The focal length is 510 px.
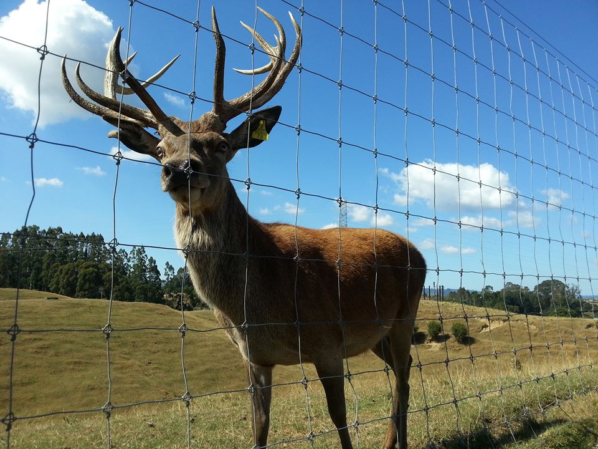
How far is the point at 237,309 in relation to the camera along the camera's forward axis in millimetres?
3787

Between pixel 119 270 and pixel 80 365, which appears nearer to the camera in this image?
pixel 119 270

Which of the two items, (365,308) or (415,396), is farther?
(415,396)

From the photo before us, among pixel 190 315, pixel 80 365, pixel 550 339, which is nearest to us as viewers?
pixel 190 315

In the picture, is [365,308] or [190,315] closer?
[365,308]

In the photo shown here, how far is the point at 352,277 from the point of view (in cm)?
476

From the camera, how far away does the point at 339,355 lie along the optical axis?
4.11 metres

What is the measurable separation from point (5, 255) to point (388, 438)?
3994 mm

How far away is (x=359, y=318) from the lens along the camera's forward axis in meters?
4.69

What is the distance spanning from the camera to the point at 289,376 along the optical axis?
1748cm

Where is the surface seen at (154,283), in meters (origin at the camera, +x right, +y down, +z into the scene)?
(-1.02, 0.41, 3.57)

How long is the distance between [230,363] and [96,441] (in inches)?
562

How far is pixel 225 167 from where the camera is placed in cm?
394

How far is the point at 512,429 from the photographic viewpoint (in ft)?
16.6

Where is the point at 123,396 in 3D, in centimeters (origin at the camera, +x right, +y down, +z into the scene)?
(-570, 560, 1653)

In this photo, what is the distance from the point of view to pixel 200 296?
12.6 ft

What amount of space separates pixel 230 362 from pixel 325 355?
16.5 m

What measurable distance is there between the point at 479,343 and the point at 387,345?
29054mm

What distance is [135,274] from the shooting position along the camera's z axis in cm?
315

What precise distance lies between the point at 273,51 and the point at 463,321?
31502 mm

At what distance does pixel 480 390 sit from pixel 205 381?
12323 millimetres

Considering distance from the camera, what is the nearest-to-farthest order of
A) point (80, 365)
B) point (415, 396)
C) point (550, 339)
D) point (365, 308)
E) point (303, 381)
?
point (303, 381), point (365, 308), point (415, 396), point (80, 365), point (550, 339)

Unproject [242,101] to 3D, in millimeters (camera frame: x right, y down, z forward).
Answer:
(-462, -1002, 4164)
